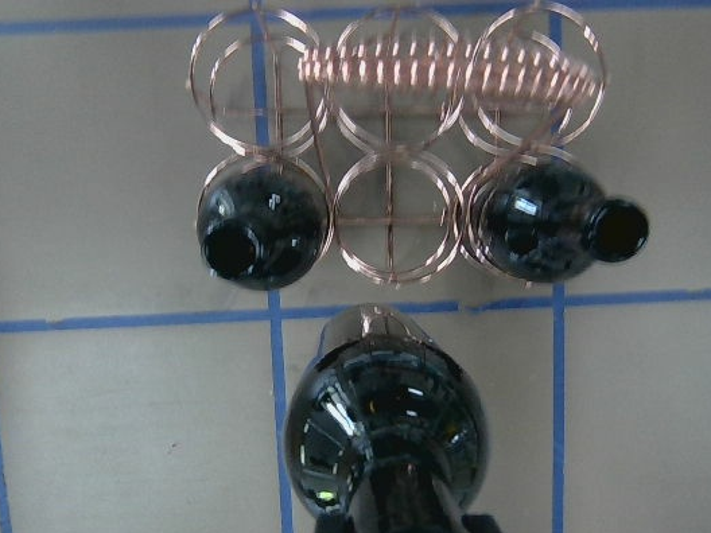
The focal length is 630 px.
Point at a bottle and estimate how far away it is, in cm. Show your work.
Pixel: (543, 221)
Endpoints: (528, 281), (582, 172)
Size in the image = sqrt((582 - 528)^2 + (281 - 172)^2) = 122 px
Real size ≈ 6.6 cm
Depth = focal length * real size / size in the image = 630 * 6.6 / 122 = 34.1 cm
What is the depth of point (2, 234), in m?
0.510
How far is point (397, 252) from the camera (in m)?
0.517
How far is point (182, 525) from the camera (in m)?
0.548
